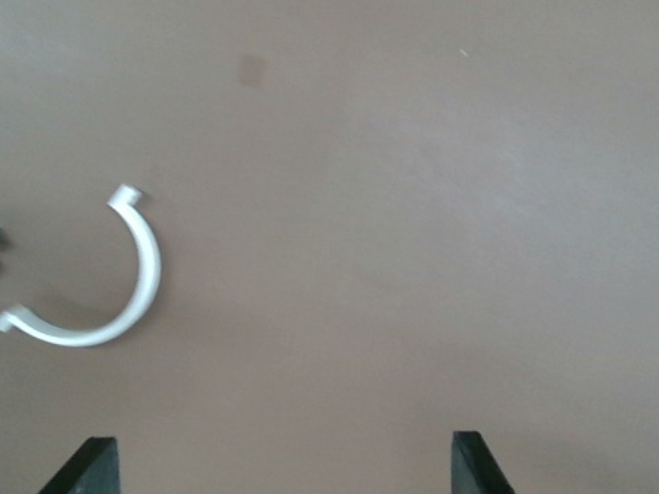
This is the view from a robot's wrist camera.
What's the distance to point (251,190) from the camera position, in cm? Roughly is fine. Close to 57 centimetres.
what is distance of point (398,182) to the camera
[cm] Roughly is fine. Somewhere near 58 centimetres.
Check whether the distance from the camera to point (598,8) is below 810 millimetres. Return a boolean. true
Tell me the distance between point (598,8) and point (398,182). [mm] Just about 272 millimetres.
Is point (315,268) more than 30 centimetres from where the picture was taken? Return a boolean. true
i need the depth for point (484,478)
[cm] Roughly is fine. Estimated at 12 centimetres.
